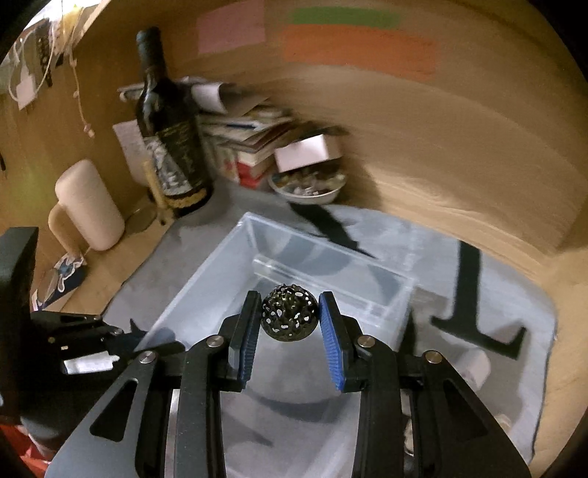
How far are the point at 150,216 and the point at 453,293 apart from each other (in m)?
0.48

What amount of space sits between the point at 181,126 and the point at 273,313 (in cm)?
22.7

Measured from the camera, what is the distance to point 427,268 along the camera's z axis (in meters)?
0.24

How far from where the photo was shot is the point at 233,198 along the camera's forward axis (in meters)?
0.31

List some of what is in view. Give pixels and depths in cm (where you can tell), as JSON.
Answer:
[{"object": "dark perforated metal ball", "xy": [290, 313], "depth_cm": 10.8}, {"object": "cream cylinder", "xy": [88, 206]}, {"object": "box", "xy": [206, 279], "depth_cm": 18.0}]

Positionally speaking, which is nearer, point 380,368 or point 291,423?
point 380,368

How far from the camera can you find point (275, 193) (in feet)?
1.00

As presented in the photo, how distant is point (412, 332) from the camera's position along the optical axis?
0.647 ft

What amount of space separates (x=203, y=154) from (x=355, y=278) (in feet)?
0.78

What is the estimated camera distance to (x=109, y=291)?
0.805ft

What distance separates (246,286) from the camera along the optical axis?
0.24 metres

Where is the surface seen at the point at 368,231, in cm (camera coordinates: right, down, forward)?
(10.5, -1.7, 28.7)

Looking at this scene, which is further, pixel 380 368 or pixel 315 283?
pixel 315 283

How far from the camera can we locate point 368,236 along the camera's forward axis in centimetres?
28.2

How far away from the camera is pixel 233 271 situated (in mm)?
216

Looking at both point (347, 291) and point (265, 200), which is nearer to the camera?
point (347, 291)

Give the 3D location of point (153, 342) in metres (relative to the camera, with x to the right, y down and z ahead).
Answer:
(-0.102, 0.075, 0.137)
